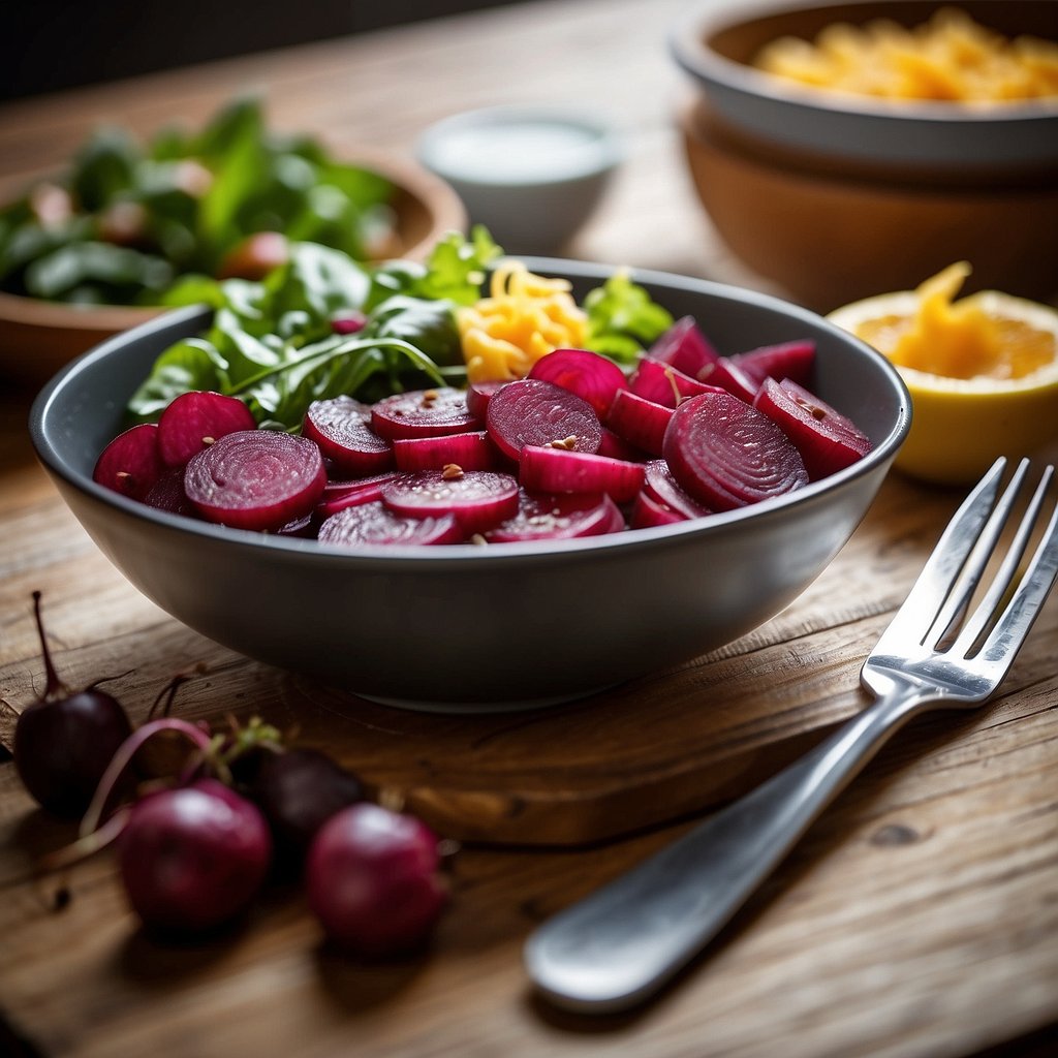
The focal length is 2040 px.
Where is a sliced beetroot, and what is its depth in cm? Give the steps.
Pixel: (386, 527)
Endpoints: (320, 526), (463, 531)
Apparent size = √((463 - 320)² + (531 - 526)²) = 143 px
Actual size ≈ 3.4 cm
Distance = focal length · actual size / apparent size = 2040 · 3.4 / 143 = 48.5 cm
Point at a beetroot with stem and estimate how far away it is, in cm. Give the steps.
Pixel: (67, 740)
Endpoints: (37, 591), (67, 816)
Apparent size = √((67 - 37)² + (816 - 591)²) = 227 px
Actual size ≈ 5.4 cm
Distance = focal length · actual size / apparent size = 2040 · 5.4 / 227 = 48.5 cm
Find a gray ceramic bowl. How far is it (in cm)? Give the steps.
Pixel: (481, 589)
Endpoints: (114, 558), (863, 514)
Apparent size = √((863 - 114)² + (558 - 514)²) = 750 px
Actual size ≈ 17.8 cm
Distance = focal length · actual size / apparent size = 2040 · 17.8 / 750 = 48.4 cm
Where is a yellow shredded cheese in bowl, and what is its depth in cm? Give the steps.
Pixel: (519, 323)
Endpoints: (464, 356), (570, 293)
Apparent size = √((570 - 464)² + (356 - 293)²) = 123 px
Actual size ≈ 3.5 cm
Distance = focal length · actual size / apparent size = 2040 · 3.5 / 123 = 58.0 cm
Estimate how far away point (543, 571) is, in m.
0.463
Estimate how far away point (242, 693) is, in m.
0.531
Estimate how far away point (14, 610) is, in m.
0.588
